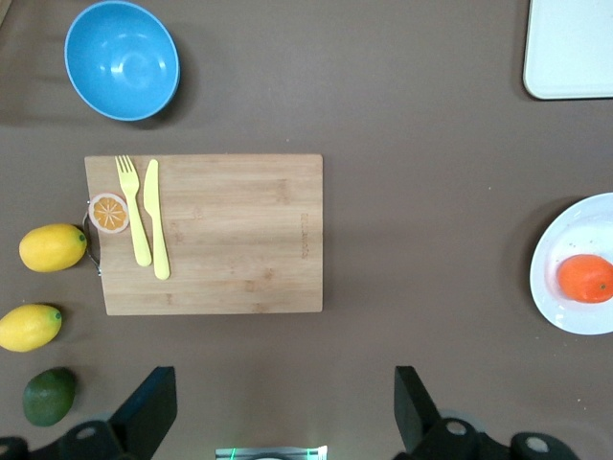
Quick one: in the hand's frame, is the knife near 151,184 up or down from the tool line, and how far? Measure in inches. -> Up by 3.9 inches.
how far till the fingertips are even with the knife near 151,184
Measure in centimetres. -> Approximately 36.2 centimetres.
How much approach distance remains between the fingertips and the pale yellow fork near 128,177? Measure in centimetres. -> Approximately 35.7 centimetres.
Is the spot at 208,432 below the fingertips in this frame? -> Yes.
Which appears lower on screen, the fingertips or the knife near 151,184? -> The fingertips.
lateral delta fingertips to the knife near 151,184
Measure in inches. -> Left by 8.3 inches.
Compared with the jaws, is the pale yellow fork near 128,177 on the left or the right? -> Left.
